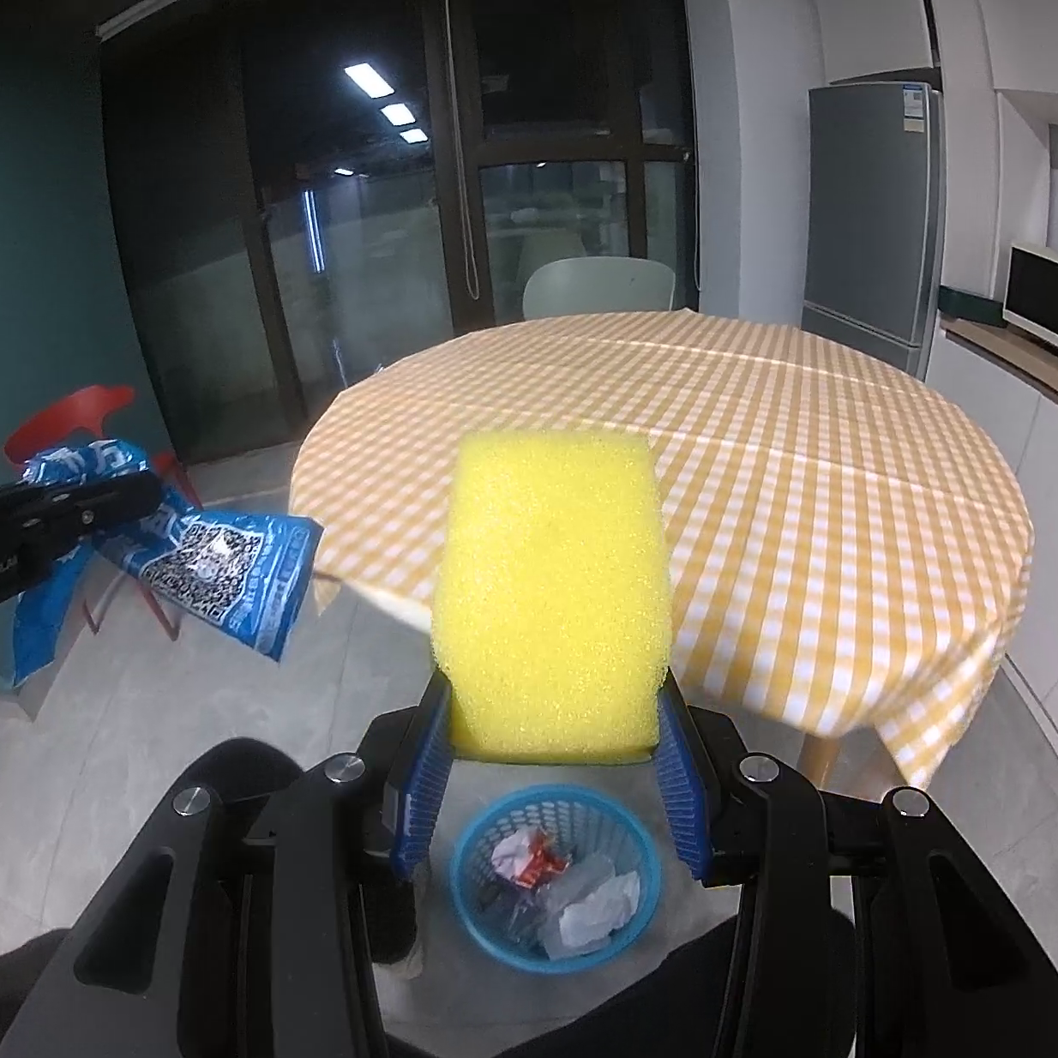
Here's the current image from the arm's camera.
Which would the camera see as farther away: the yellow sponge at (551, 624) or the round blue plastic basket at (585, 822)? The round blue plastic basket.
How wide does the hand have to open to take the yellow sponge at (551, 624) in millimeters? 57 mm.
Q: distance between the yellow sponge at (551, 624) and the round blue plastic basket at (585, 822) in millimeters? 729 mm.
